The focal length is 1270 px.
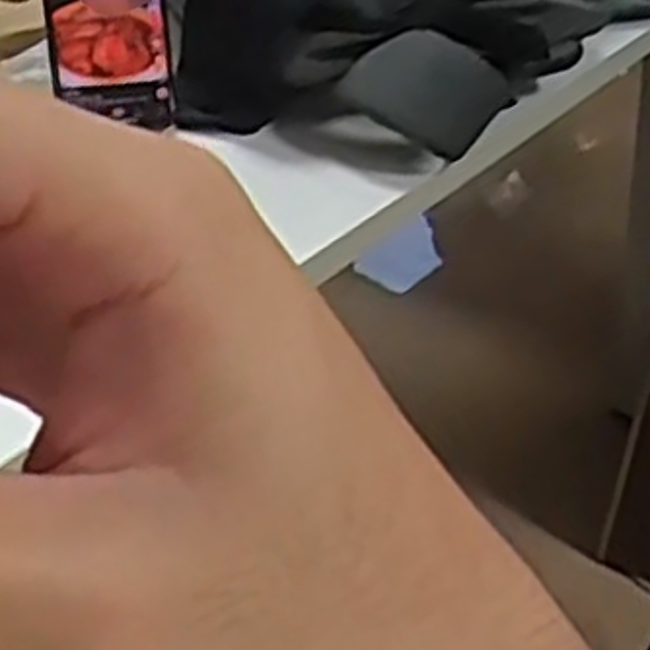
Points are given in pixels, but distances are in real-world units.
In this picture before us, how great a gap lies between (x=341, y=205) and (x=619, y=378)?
1045 millimetres

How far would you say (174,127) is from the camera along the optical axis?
83.3 centimetres

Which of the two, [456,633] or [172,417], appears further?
[456,633]

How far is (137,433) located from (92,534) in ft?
0.049

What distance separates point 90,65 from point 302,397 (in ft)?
2.132

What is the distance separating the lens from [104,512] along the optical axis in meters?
0.162

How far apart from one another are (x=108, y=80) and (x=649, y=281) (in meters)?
1.021

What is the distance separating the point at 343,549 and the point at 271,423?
0.069ft

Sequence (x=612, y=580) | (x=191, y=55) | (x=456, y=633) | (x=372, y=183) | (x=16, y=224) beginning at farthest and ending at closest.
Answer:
(x=612, y=580) > (x=191, y=55) > (x=372, y=183) > (x=456, y=633) > (x=16, y=224)

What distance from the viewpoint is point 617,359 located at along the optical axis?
172.6 centimetres

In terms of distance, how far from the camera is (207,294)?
6.59 inches

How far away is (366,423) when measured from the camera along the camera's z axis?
18.2 centimetres

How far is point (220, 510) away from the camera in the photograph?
167 mm

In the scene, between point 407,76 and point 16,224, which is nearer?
point 16,224

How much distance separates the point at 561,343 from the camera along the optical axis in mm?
1801

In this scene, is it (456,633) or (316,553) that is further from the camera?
(456,633)

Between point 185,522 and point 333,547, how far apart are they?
22 mm

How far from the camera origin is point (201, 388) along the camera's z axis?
167 mm

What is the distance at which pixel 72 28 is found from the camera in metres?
0.774

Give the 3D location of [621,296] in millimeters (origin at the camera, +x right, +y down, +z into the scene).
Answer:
(389, -38, 1706)

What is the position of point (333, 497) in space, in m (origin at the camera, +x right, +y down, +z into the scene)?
(0.001, 0.024, 0.176)

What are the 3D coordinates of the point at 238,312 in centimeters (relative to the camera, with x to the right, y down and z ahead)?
(-1.2, -0.2, 17.0)

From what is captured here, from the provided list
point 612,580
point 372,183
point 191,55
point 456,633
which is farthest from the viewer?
point 612,580
